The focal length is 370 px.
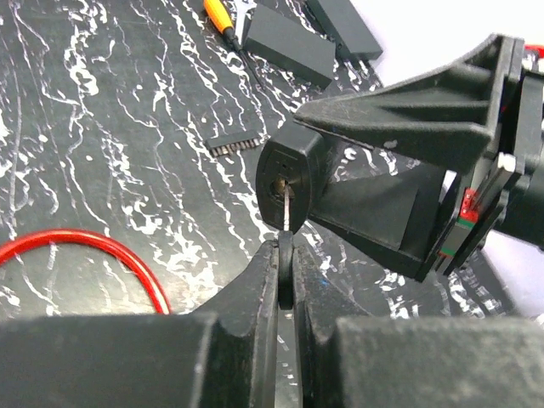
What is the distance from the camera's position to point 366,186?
21.6cm

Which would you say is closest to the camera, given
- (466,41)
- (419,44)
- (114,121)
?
(114,121)

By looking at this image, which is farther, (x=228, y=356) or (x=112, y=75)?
(x=112, y=75)

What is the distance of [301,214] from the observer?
17.7 cm

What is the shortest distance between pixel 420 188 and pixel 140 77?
1.353ft

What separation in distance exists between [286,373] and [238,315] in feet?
1.197

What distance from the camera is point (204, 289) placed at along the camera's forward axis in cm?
40.8

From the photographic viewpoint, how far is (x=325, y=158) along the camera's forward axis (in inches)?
6.63

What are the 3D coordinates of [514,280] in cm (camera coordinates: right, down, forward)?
(43.6, 13.8, 63.1)

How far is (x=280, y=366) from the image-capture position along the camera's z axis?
404 mm

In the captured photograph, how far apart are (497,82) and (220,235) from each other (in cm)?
34.3

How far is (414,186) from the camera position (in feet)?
0.715

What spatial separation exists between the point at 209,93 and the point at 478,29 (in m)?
0.461

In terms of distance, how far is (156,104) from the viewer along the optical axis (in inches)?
19.15

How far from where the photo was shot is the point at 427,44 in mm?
676

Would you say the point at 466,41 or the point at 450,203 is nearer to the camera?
the point at 450,203

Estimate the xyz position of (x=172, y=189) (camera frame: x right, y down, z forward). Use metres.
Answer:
(-0.117, -0.018, 0.444)

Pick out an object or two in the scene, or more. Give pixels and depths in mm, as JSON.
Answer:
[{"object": "key", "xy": [286, 245], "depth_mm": 133}, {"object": "pin header strip", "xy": [236, 143], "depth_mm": 508}, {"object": "silver blade", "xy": [287, 206], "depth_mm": 165}]
